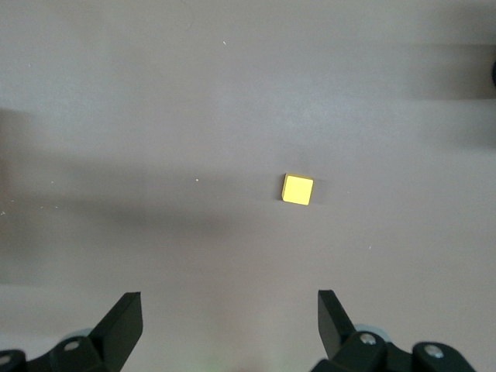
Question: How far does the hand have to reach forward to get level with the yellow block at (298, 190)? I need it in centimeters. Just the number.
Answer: 41.2

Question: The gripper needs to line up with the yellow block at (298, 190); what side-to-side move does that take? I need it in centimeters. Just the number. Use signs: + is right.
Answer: +10.8

